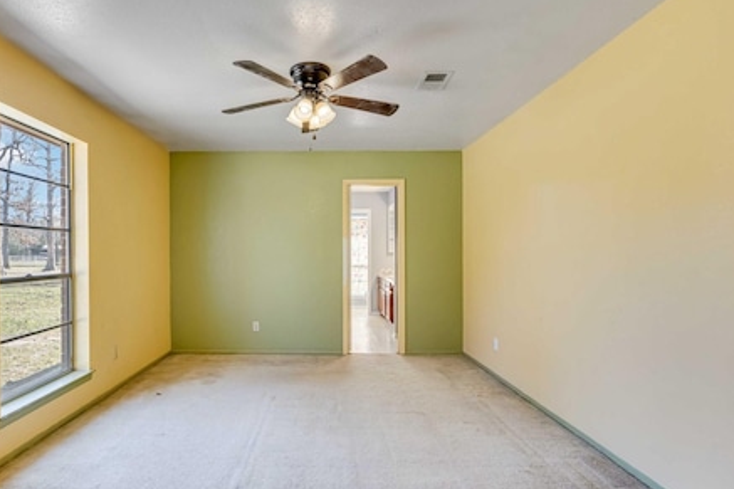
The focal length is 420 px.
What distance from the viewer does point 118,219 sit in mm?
3570

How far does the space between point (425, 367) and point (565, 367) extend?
1.71 m

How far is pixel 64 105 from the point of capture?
2.75m

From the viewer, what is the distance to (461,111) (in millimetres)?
3798

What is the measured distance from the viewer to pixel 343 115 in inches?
146

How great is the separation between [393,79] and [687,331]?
2.21 meters

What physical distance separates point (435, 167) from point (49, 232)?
13.2 feet

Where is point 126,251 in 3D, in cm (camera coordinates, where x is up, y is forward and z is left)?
(-7, 372, 231)

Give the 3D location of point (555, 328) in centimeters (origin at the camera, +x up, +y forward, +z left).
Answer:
(-62, 321, -133)

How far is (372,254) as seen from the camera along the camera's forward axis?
357 inches

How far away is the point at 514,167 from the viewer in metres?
3.91

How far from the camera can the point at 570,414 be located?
9.83 ft

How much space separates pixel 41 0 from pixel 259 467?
8.69ft

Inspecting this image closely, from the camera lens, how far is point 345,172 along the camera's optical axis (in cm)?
508

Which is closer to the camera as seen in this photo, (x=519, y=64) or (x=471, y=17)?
(x=471, y=17)

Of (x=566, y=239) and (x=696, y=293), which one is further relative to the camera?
(x=566, y=239)

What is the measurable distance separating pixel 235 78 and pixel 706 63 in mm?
2503

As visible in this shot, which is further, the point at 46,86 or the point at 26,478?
the point at 46,86

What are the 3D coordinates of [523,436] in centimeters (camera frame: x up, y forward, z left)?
(-128, 289, -101)

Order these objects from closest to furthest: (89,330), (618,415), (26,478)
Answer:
(26,478) → (618,415) → (89,330)

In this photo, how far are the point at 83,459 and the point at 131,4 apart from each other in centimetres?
250

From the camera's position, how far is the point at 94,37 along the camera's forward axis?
2210 mm

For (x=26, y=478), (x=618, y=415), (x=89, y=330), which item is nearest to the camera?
(x=26, y=478)
